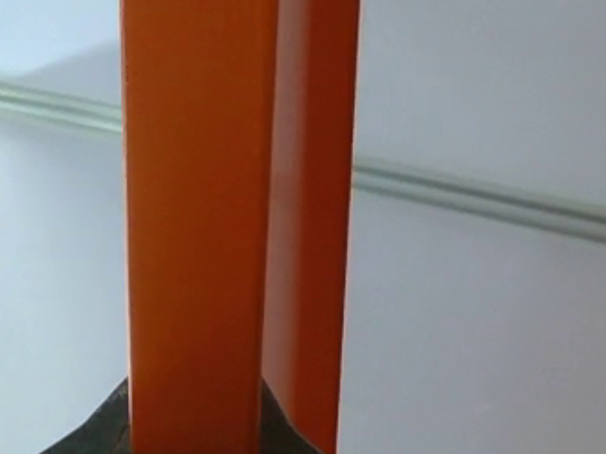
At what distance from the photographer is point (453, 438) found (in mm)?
785

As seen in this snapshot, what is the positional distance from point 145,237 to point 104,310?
81.0cm

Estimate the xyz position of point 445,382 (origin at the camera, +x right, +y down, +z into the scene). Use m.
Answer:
(0.145, 0.161, 0.807)

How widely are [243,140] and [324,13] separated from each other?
0.102 metres

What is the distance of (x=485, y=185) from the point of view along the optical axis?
0.856m

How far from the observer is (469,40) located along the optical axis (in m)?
0.640

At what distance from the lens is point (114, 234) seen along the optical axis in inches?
35.24

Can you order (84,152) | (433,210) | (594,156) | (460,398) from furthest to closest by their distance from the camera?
(84,152), (433,210), (460,398), (594,156)

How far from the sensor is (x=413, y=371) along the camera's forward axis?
0.815 meters

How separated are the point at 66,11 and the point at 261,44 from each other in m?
0.753

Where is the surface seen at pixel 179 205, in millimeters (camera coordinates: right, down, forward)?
(-13, -2, 84)

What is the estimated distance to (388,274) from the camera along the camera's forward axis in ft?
2.811

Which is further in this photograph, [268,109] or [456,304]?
[456,304]

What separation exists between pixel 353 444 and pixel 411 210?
0.264 metres

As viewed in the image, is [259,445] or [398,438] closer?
[259,445]

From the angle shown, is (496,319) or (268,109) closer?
(268,109)

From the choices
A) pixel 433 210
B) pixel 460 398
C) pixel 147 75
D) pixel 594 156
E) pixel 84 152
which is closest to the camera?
pixel 147 75

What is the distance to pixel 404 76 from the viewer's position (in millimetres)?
711

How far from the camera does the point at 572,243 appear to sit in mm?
848

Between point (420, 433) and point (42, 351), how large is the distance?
423 millimetres

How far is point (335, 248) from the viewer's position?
19.1 cm

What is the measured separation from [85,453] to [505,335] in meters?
0.766

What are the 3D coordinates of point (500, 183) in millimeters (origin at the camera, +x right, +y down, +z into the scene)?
(205, -44, 848)
